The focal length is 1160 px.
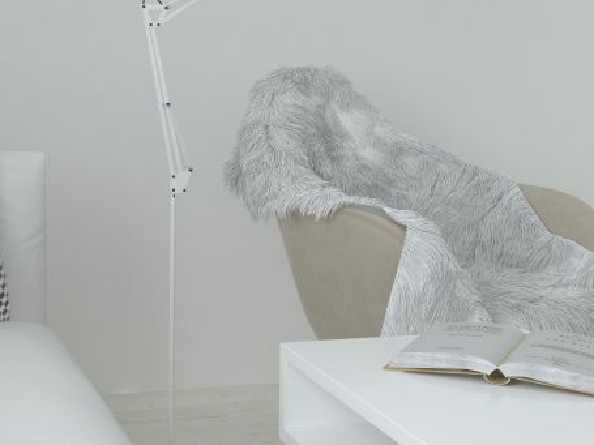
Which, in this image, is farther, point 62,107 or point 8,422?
point 62,107

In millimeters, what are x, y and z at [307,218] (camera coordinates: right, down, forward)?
(21, -9, 2520)

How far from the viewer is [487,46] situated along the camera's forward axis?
369 cm

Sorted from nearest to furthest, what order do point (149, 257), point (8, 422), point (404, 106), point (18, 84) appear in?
point (8, 422), point (18, 84), point (149, 257), point (404, 106)

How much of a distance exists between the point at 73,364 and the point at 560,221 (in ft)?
4.08

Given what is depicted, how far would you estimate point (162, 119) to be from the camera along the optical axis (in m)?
2.50

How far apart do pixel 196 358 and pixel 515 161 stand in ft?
3.91

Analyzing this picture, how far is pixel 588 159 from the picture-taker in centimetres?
387

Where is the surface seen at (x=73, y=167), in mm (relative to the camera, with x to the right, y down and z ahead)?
(-638, -154, 3273)

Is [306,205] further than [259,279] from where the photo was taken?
No

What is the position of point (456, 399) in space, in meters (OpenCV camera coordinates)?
(0.22, 0.24, 1.66)

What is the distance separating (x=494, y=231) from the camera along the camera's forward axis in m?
2.86

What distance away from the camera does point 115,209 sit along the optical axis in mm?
3334

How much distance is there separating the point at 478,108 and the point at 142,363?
4.29 ft

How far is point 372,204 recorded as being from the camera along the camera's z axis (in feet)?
7.94

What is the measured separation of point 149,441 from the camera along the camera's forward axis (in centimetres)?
301

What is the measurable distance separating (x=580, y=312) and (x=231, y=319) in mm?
1230

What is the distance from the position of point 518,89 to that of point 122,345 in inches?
58.4

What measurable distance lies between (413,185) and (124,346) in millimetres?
1013

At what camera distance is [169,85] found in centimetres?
334

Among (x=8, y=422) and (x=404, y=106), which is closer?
(x=8, y=422)

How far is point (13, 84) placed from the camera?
3.18m

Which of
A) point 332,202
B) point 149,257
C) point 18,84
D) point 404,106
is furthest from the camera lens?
point 404,106
